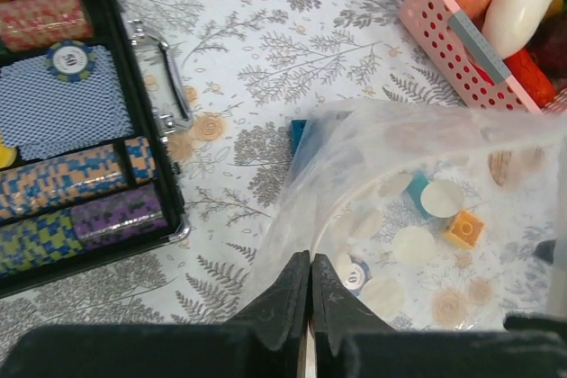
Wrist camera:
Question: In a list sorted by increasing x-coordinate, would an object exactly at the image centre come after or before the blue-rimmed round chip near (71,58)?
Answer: After

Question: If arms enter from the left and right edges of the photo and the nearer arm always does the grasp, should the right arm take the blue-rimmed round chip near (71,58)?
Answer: No

